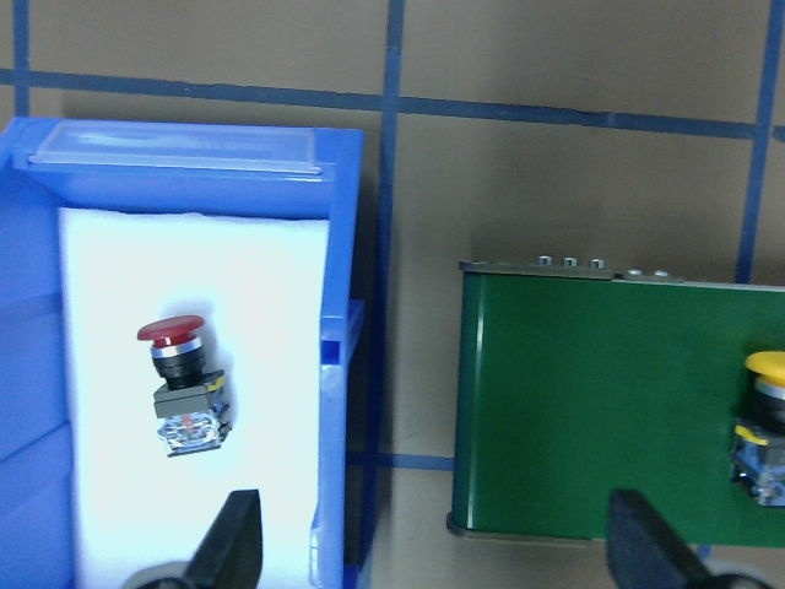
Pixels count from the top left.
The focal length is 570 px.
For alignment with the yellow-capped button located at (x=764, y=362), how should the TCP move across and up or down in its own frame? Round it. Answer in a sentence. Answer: To center the yellow-capped button located at (x=764, y=362) on the tool axis, the gripper moves 19 cm to the right and 1 cm up.
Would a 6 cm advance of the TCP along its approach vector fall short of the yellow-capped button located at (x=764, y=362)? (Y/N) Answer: Y
